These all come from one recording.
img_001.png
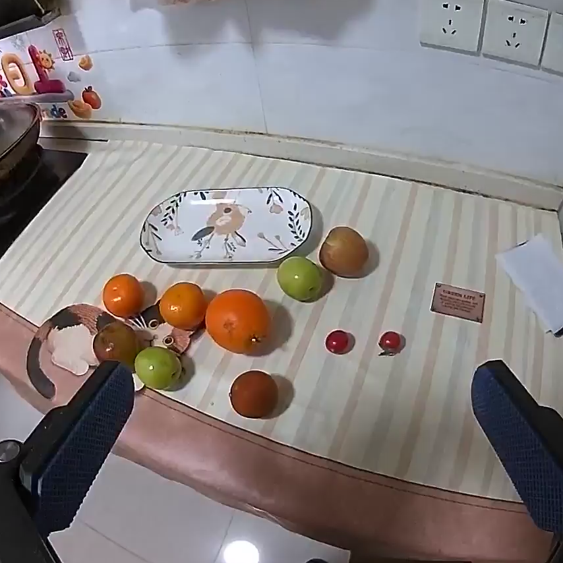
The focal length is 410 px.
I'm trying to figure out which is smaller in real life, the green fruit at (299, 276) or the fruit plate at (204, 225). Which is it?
The green fruit
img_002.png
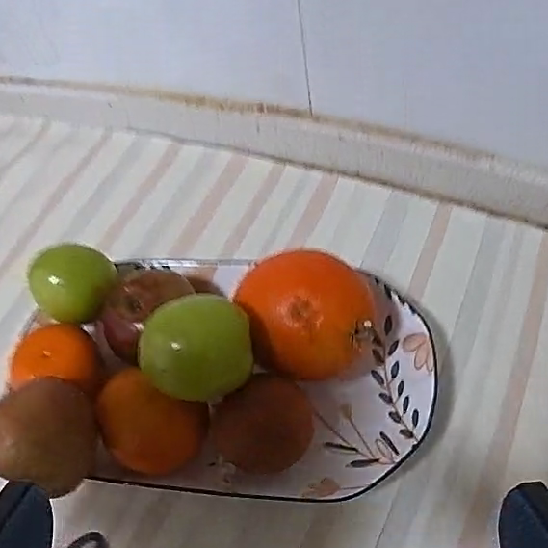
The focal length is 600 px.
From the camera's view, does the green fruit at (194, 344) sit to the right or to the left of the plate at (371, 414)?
Left
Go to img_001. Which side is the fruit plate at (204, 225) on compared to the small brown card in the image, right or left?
Left
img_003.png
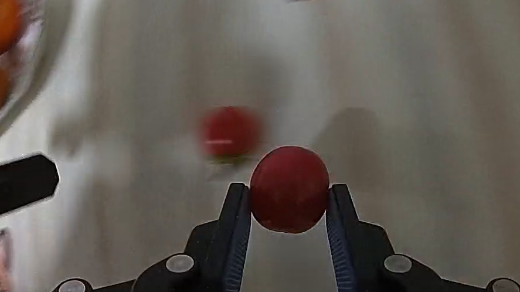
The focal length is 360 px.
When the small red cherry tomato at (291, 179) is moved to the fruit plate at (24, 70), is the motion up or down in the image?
Up
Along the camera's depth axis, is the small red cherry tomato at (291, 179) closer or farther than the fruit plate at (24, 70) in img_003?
Closer
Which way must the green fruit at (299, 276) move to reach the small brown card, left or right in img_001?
Right
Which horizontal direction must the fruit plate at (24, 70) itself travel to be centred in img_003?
Right
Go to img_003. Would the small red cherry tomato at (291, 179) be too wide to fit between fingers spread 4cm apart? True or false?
False
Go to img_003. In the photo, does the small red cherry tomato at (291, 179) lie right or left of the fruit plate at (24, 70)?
Right
